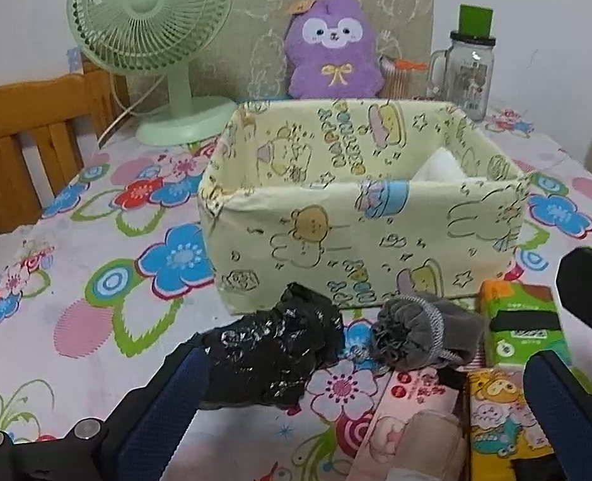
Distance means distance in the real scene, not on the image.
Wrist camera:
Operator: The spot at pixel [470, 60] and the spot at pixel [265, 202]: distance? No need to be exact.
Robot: They're about 47 cm apart.
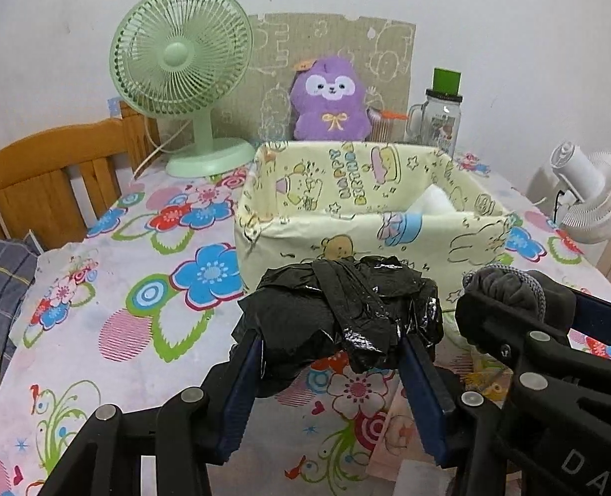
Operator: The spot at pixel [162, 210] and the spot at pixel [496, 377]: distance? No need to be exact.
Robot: They're about 43 cm apart.
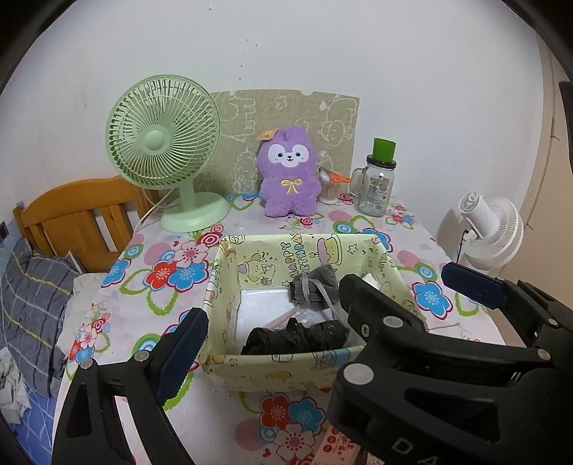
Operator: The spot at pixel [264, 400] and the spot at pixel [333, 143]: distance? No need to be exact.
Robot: They're about 58 cm apart.
